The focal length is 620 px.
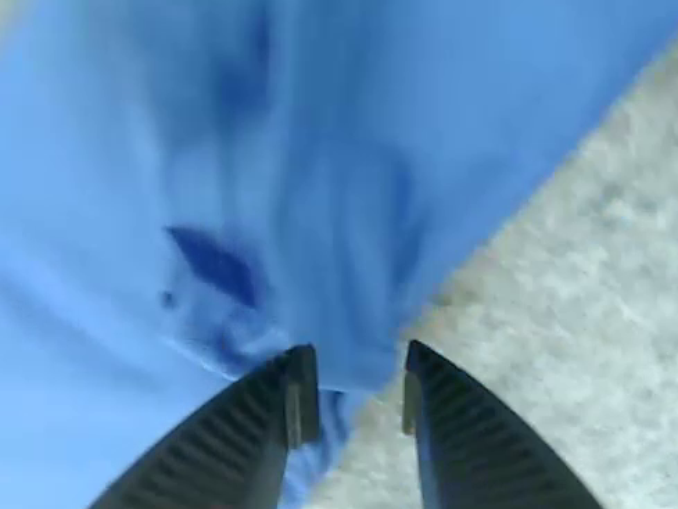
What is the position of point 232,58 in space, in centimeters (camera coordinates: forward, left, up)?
(14.9, 2.5, 4.6)

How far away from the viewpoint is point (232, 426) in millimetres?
108

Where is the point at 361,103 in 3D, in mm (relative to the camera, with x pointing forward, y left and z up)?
(154, -5, 37)

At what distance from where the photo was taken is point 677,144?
16.4 cm

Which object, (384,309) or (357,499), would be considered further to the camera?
(357,499)

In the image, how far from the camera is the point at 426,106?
15.3cm

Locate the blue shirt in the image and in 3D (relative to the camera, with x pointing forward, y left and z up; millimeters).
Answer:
(257, 135), at (155, 20, 29)

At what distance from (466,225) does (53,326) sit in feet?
0.398

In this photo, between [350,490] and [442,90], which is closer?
[442,90]

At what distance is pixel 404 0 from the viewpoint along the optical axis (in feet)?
0.472

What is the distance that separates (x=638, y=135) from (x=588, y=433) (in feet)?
0.332

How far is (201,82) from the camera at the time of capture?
15.1cm

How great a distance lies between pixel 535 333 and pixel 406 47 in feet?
0.310

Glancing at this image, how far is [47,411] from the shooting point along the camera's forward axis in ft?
0.652

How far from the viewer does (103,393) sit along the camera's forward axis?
0.195m

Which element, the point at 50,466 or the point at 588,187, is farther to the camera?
the point at 50,466

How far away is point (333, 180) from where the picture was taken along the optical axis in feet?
0.529

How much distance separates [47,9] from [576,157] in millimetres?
134
